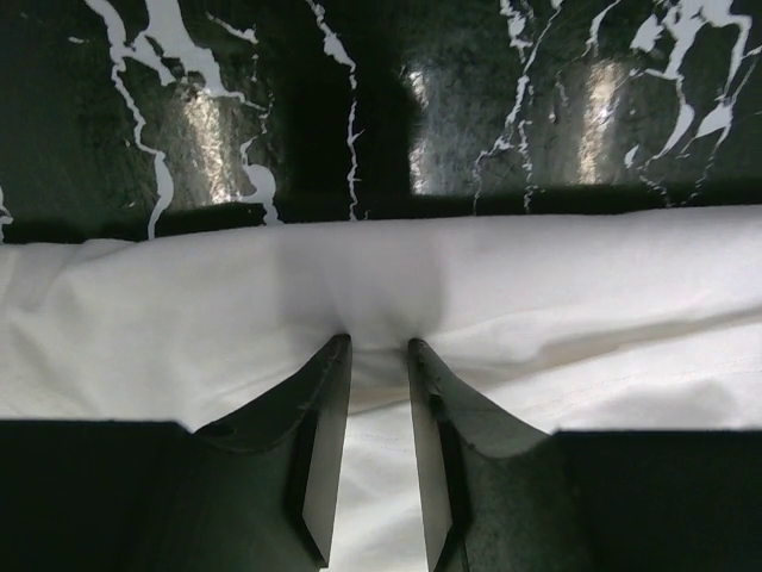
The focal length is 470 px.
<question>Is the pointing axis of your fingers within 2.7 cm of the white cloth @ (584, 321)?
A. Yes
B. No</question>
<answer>B. No</answer>
